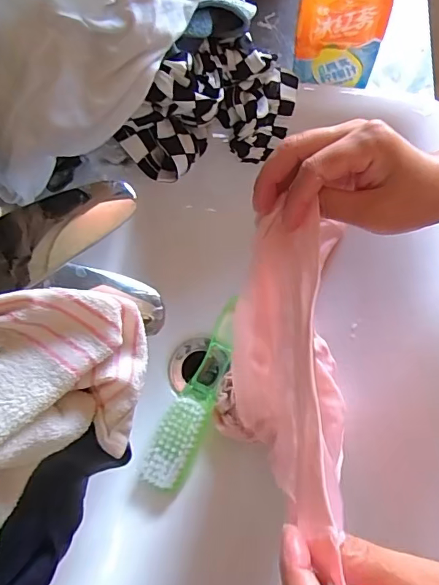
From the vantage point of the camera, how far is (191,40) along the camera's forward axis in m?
0.379

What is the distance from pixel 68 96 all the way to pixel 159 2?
9.8 cm

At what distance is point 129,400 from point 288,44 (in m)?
0.537

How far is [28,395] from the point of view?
0.847ft

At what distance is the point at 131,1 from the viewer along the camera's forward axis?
1.032ft

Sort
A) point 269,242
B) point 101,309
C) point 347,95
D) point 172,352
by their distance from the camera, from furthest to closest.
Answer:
1. point 172,352
2. point 347,95
3. point 269,242
4. point 101,309

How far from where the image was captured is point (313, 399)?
0.811ft

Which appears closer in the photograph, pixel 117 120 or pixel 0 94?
pixel 0 94

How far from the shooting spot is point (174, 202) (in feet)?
1.422

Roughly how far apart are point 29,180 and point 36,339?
0.146 metres

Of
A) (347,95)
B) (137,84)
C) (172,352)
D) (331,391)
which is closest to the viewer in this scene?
(137,84)

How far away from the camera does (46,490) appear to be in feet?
0.952

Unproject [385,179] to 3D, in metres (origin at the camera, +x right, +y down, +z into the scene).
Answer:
(0.097, -0.066, 0.263)

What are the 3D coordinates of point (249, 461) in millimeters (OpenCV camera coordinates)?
(30, 157, 468)

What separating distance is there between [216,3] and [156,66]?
0.314 feet

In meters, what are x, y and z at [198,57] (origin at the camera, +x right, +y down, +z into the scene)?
(-0.019, -0.209, 0.393)

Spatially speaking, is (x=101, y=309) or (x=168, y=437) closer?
(x=101, y=309)

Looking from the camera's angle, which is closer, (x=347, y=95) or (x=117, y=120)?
(x=117, y=120)

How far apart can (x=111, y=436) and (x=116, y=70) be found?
247 mm

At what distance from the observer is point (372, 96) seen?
1.451ft

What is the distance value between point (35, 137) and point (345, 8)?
32.5 cm

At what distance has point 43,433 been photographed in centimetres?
26.3

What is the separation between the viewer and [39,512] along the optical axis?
0.945 feet
